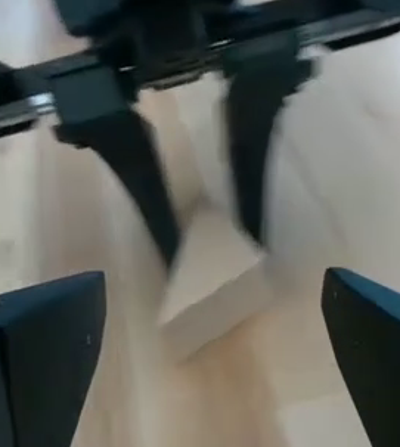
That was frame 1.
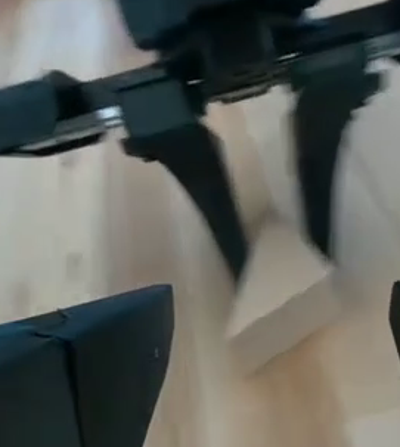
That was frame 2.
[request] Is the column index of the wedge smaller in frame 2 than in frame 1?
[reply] No
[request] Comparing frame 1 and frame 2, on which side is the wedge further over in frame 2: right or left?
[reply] Right
